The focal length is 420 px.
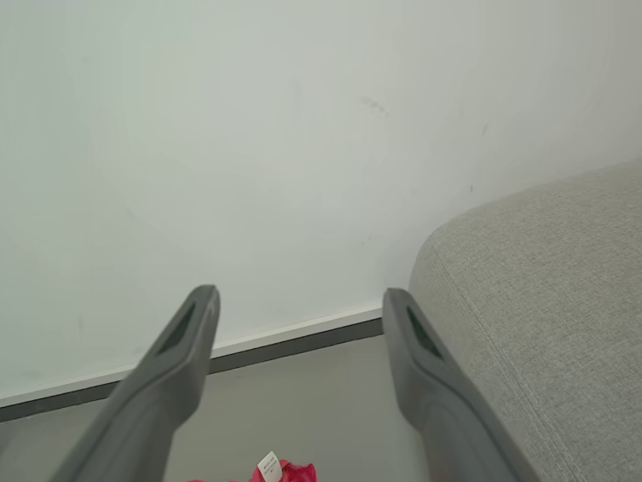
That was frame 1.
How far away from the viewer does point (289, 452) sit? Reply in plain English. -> The distance from the camera to point (289, 452) is 641 millimetres.
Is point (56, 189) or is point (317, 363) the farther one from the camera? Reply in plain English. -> Seen from the camera, of point (56, 189) and point (317, 363) the further one is point (317, 363).
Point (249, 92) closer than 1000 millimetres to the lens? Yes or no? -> yes
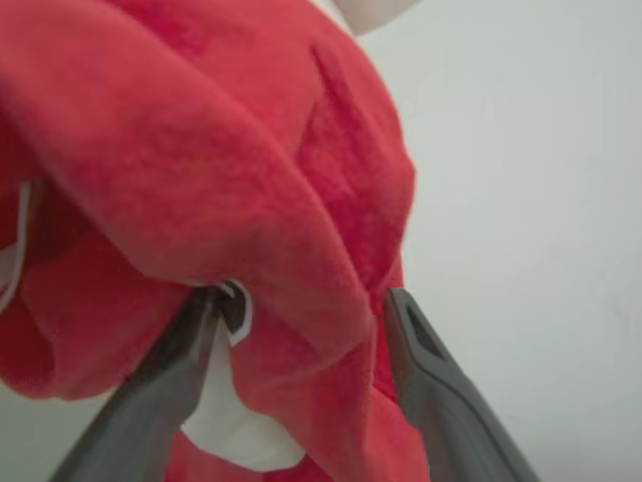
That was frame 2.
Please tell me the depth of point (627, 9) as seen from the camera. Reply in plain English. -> The distance between the lens and point (627, 9) is 493 millimetres.
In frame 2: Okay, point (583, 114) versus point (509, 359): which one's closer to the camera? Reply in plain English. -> Between point (509, 359) and point (583, 114), the nearer to the camera turns out to be point (583, 114).
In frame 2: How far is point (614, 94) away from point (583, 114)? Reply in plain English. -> The actual distance between point (614, 94) and point (583, 114) is close to 37 millimetres.
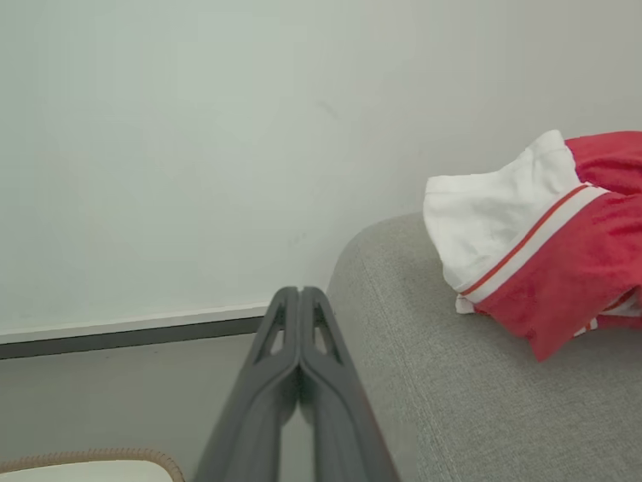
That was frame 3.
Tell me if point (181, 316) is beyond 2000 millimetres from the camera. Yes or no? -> no
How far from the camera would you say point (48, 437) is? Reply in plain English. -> The scene depth at point (48, 437) is 639 millimetres.
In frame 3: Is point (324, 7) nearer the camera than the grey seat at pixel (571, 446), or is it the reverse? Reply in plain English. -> Between the grey seat at pixel (571, 446) and point (324, 7), the nearer to the camera turns out to be the grey seat at pixel (571, 446).
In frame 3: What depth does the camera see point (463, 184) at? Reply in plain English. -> From the lens, point (463, 184) is about 312 millimetres away.
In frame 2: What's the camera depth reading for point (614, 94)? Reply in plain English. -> Relative to the camera, point (614, 94) sits at a depth of 513 millimetres.
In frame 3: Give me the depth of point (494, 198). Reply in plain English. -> Measured from the camera, point (494, 198) is 276 millimetres away.
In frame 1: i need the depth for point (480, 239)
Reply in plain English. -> Point (480, 239) has a depth from the camera of 410 millimetres.
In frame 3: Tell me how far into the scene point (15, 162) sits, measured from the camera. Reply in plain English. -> Point (15, 162) has a depth from the camera of 653 millimetres.
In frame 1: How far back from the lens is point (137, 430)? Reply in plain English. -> From where the picture was taken, point (137, 430) is about 67 millimetres away.
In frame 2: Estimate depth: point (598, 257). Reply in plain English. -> Seen from the camera, point (598, 257) lies at a depth of 549 millimetres.
